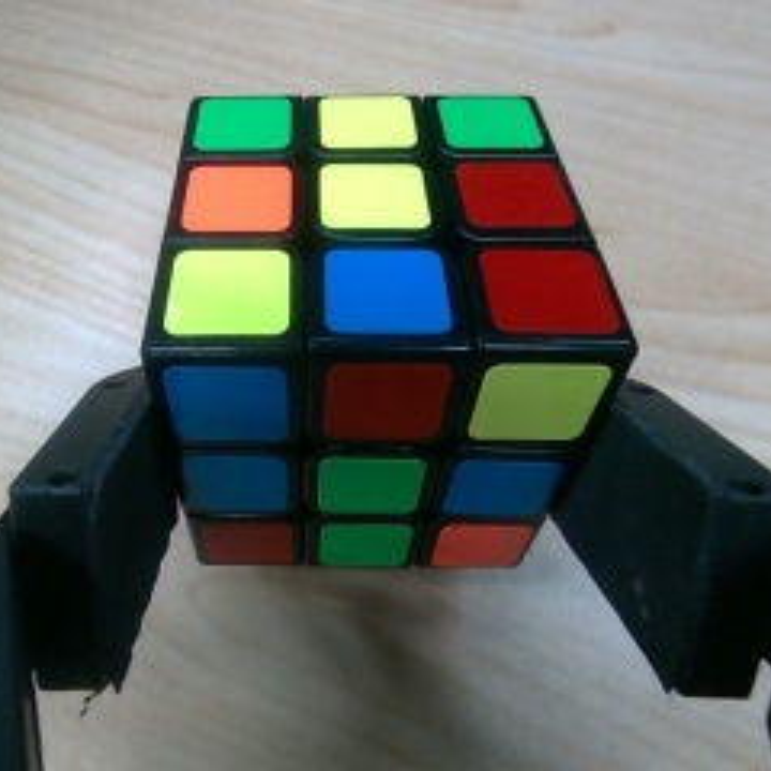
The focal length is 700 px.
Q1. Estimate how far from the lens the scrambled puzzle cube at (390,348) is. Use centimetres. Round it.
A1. 7 centimetres.

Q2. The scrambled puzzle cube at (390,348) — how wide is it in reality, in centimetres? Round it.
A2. 5 centimetres.

